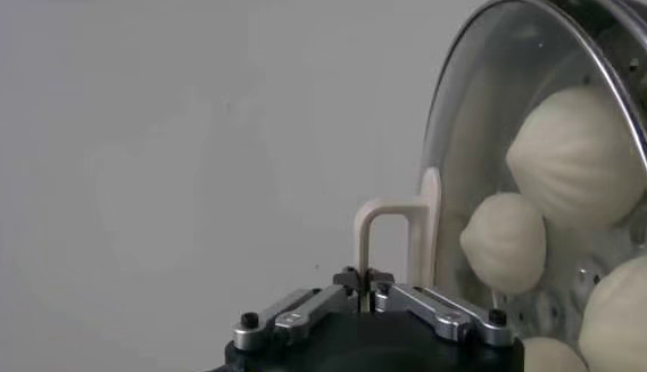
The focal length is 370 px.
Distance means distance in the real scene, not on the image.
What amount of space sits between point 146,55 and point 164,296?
351 mm

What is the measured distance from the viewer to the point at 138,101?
1.795 ft

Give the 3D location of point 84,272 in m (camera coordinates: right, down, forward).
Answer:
(-0.353, 0.128, 0.565)

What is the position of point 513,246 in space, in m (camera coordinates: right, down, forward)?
(0.141, 0.045, 0.270)

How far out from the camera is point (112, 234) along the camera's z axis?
1.838 ft

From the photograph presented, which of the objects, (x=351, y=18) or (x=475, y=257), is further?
(x=351, y=18)

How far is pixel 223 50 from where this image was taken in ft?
1.776

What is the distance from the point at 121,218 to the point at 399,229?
16.11 inches

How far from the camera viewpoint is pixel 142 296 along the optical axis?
565mm

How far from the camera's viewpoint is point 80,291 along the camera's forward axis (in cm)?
56.7

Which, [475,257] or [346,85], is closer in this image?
[475,257]

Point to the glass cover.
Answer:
(487, 101)

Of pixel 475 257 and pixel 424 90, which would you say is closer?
pixel 475 257

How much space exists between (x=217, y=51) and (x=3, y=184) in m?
0.362

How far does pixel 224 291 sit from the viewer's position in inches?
22.16

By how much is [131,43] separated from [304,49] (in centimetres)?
24.5

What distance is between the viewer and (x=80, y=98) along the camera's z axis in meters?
0.548

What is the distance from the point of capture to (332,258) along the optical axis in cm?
55.6
